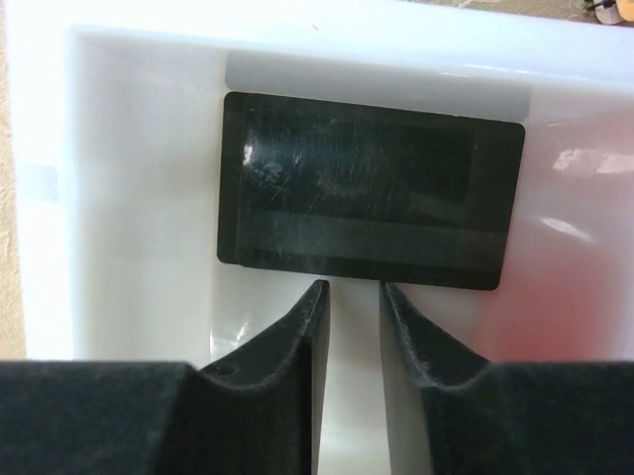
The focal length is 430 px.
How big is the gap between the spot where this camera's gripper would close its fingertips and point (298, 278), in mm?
20

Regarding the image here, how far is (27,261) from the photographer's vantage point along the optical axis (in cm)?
7.9

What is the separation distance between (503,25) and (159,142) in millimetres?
78

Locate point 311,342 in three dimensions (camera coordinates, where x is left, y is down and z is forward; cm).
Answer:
(0.1, 2.4, 9.9)

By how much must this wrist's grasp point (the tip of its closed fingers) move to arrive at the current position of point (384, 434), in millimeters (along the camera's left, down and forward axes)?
(-14, 61, 20)

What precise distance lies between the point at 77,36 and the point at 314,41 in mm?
38

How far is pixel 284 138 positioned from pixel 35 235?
0.073 meters

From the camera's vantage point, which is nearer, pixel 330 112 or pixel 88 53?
pixel 88 53

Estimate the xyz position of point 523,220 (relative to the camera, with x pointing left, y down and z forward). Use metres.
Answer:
(-0.063, -0.005, 0.125)

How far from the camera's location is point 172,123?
109 millimetres

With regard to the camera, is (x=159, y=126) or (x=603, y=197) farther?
(x=159, y=126)

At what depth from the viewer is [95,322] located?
8.9 cm

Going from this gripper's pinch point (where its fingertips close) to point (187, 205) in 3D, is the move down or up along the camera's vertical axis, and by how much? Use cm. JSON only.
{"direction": "up", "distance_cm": 2.7}

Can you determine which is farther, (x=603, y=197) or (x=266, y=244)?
(x=266, y=244)

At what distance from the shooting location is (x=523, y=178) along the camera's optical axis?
4.98 inches

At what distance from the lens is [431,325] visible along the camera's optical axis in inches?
3.87

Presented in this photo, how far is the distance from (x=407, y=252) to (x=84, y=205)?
3.61 inches

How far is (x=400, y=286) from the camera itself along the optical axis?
148 millimetres

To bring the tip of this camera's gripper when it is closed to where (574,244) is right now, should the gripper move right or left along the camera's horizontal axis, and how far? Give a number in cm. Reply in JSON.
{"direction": "right", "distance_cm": 4.7}

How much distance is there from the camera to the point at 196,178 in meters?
0.128

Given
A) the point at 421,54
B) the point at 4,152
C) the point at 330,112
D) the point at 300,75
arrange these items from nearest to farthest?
1. the point at 421,54
2. the point at 300,75
3. the point at 330,112
4. the point at 4,152

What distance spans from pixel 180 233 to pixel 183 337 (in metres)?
0.035

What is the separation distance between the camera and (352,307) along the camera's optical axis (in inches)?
6.04

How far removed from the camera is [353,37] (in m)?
0.068

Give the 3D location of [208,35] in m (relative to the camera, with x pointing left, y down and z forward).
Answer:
(0.017, -0.032, 0.070)

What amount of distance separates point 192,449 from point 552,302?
97 mm

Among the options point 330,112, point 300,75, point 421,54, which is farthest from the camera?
point 330,112
